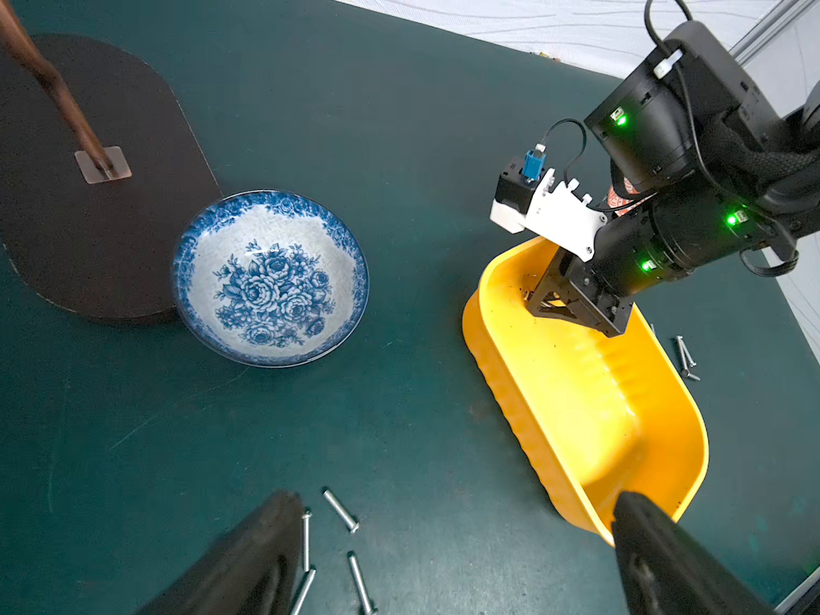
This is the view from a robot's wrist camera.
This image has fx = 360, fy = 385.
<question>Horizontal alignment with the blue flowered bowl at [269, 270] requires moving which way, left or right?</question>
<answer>Left.</answer>
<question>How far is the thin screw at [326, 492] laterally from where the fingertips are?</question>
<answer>Left by 0.092 m.</answer>
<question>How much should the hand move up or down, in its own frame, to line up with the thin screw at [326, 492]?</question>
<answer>Down by 0.131 m.</answer>
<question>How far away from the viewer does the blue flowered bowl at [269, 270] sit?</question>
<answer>~0.272 m.</answer>
